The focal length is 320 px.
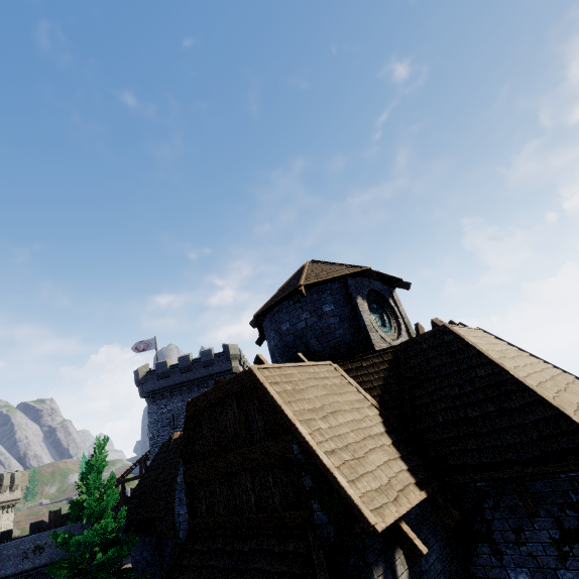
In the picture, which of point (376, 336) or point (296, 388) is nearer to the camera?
point (296, 388)

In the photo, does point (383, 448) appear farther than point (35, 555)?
No

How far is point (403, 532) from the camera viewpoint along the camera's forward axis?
17.4 feet

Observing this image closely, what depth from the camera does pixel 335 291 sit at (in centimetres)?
1105

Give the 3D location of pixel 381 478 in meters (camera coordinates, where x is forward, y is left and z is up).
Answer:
(6.01, -1.68, -3.50)

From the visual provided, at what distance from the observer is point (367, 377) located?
9.09 meters

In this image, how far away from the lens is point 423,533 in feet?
21.0

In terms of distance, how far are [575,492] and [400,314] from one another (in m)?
7.46

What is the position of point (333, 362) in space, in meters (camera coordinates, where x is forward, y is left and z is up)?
(9.60, -1.28, -2.22)

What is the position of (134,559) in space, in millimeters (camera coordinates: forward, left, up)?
(16600, 8089, -14156)

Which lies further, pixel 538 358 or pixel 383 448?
pixel 538 358

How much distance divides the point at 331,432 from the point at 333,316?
4.58 m

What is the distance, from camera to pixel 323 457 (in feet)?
18.9

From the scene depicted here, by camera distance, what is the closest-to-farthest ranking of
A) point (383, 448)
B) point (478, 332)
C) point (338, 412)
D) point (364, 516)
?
point (364, 516) < point (383, 448) < point (338, 412) < point (478, 332)

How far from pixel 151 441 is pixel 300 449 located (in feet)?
108

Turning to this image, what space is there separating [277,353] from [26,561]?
38309 mm

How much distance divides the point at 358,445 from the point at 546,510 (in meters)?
3.32

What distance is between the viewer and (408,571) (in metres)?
5.39

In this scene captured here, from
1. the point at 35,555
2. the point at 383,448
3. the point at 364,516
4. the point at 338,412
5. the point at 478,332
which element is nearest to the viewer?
the point at 364,516

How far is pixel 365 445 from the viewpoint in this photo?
6688 millimetres

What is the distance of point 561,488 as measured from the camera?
583 centimetres

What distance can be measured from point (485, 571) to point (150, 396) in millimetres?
34674

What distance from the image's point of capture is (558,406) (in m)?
5.96
